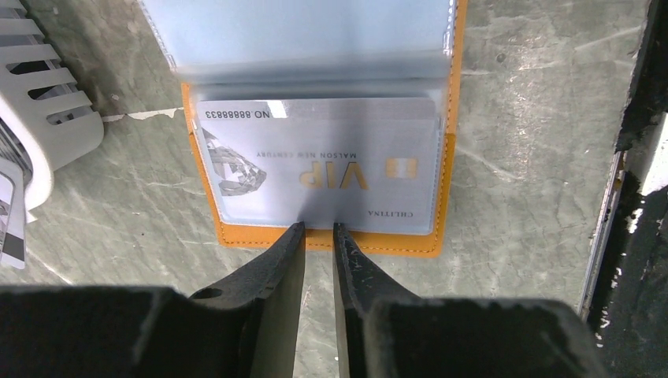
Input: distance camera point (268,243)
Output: From the look of it, point (268,243) is 0.160 m from the camera.
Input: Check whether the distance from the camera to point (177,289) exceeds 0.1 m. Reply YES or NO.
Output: YES
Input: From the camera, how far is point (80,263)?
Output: Point (80,263) appears at a camera distance of 0.198 m.
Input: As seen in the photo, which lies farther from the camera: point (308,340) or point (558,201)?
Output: Between point (308,340) and point (558,201), the more distant from the lens is point (308,340).
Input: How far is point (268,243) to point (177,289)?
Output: The Euclidean distance from point (268,243) to point (177,289) measures 0.074 m.
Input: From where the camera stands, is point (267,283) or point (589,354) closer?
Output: Looking at point (267,283) and point (589,354), what sits nearer the lens is point (589,354).
